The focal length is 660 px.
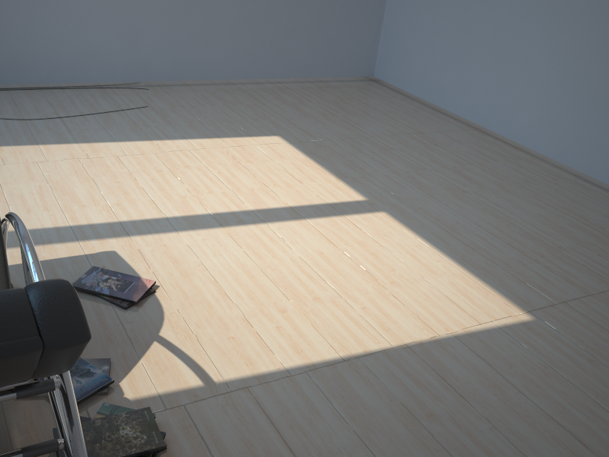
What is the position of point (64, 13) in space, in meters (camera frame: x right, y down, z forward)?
(-1.92, -1.71, 5.26)

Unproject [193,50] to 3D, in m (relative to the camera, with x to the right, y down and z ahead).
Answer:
(-0.99, -1.60, 5.94)

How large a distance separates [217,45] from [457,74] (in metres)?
2.19

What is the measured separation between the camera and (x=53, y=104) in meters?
5.10

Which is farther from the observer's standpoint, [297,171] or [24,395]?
[297,171]

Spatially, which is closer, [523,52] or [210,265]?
[210,265]

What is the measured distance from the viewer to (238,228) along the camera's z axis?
359 centimetres

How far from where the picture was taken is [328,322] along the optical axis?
2.87 meters

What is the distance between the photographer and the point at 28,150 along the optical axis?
421cm

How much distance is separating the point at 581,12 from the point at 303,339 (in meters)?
3.56

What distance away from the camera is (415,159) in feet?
16.2

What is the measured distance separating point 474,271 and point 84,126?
9.67 ft

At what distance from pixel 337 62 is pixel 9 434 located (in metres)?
5.39

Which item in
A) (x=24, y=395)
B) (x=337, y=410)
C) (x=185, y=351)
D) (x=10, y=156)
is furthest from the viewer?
(x=10, y=156)

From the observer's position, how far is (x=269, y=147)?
4809 millimetres

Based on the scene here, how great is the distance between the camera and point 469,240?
3.79 meters

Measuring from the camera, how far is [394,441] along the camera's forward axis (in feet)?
7.44

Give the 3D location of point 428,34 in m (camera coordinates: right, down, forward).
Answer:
(1.17, -1.83, 6.26)

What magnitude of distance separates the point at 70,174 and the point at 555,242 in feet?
9.58

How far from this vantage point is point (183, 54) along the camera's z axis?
5.91 meters

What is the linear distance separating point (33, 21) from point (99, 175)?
1.97m

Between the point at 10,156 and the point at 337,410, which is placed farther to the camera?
the point at 10,156

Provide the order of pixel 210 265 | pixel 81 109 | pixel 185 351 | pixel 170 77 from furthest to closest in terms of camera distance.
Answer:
pixel 170 77, pixel 81 109, pixel 210 265, pixel 185 351
